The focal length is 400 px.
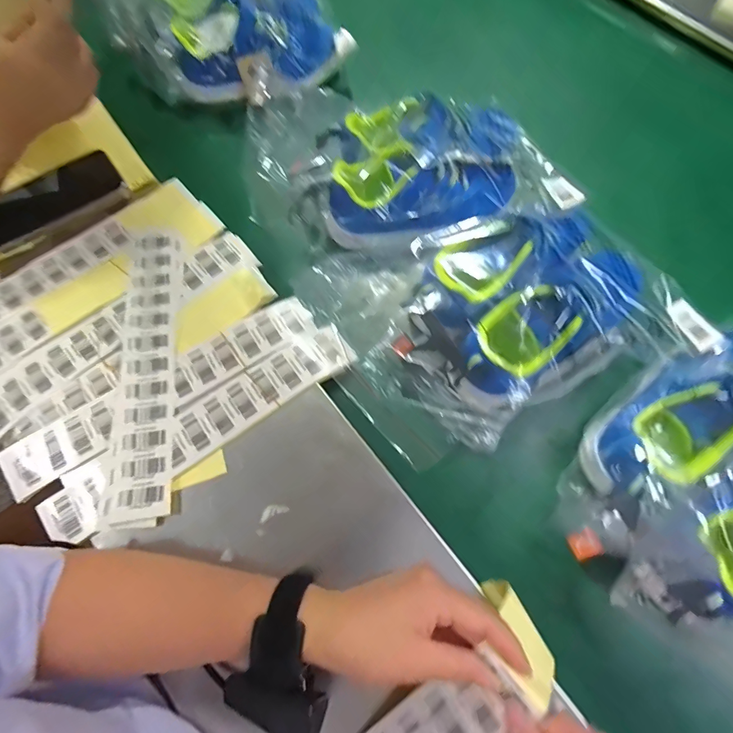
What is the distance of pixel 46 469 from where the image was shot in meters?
0.367

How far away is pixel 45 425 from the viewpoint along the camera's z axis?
1.240 ft

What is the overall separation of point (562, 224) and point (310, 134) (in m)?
0.300

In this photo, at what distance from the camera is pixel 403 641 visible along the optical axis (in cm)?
26.1

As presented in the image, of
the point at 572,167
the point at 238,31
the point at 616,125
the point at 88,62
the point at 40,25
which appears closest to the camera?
the point at 40,25

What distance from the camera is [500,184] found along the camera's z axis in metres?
0.428

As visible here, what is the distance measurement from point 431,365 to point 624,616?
252mm

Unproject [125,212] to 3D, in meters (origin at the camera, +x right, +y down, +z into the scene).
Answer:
(-0.288, -0.183, 0.472)

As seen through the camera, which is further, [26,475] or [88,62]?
[88,62]

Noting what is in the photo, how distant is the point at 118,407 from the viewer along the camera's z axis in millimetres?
381

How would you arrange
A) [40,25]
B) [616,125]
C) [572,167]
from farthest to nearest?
[572,167] → [616,125] → [40,25]

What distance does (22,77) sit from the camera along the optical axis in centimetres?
39.5

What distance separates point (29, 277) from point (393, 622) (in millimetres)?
502

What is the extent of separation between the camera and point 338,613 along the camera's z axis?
0.272 meters

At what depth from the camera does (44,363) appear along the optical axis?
15.57 inches

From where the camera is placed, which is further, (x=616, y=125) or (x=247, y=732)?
(x=616, y=125)

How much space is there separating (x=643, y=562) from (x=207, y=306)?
452 millimetres

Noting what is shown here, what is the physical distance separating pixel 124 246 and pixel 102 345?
0.123 metres

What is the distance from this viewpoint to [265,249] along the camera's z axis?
19.78 inches

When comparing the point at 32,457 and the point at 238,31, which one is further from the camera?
the point at 238,31

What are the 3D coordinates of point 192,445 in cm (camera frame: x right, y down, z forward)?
(-16.2, 7.4, 36.9)

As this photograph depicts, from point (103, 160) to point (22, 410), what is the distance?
1.049 feet

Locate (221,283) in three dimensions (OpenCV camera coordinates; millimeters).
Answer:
(-157, -90, 427)
